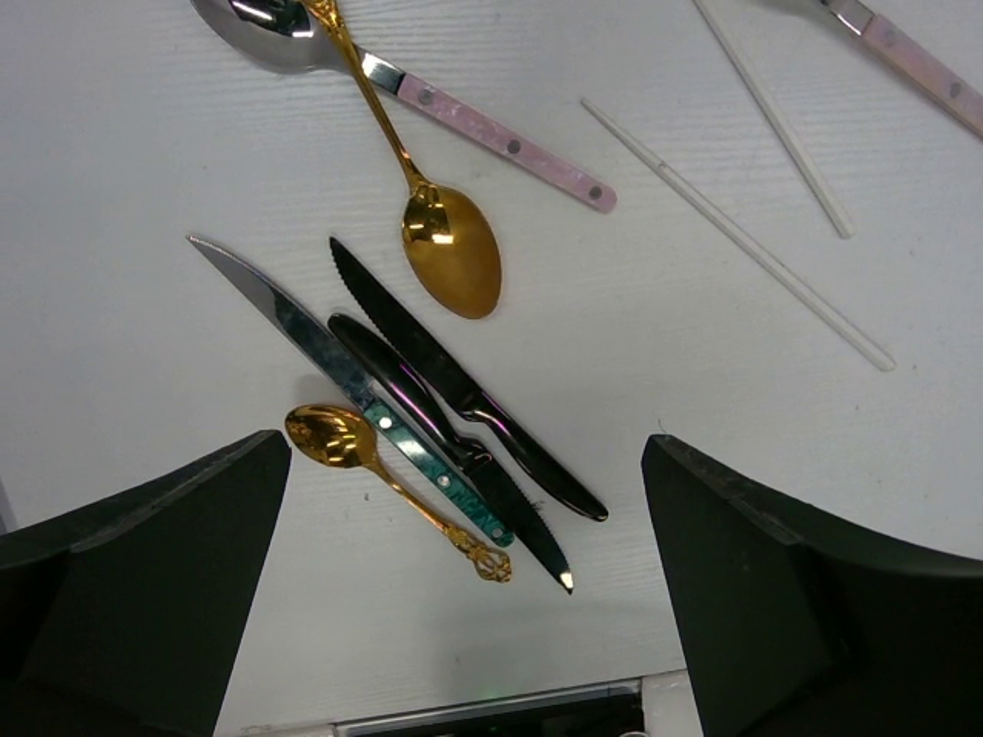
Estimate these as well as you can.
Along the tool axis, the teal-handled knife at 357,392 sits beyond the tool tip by 0.112 m.
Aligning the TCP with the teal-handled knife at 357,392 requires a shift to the left.
